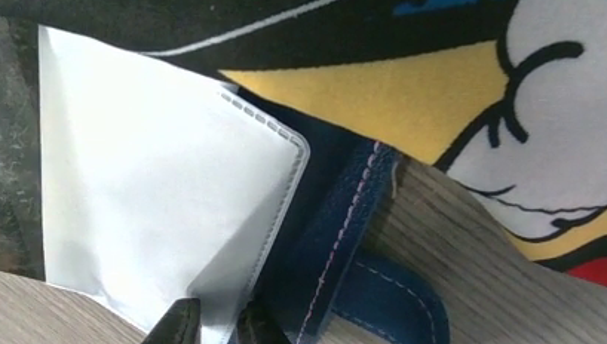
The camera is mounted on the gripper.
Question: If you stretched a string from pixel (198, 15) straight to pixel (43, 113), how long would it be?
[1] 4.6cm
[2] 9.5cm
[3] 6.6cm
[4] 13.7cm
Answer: 3

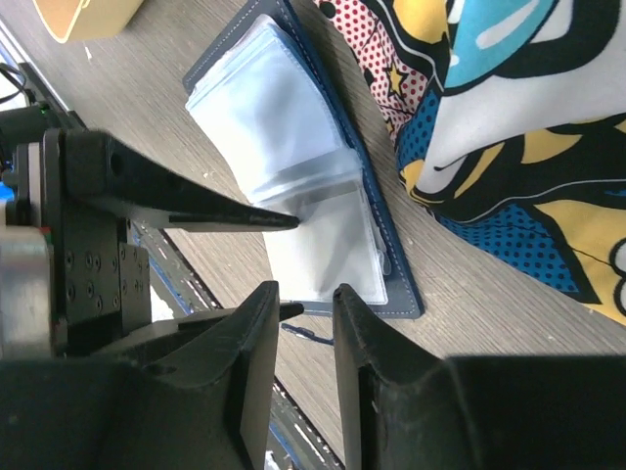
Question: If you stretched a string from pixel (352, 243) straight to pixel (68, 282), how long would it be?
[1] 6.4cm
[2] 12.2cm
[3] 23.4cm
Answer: 2

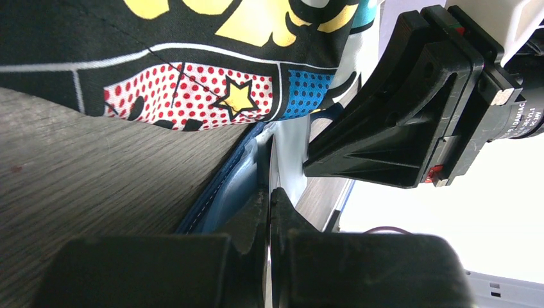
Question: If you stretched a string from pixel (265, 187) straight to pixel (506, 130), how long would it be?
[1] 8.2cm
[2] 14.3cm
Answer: 2

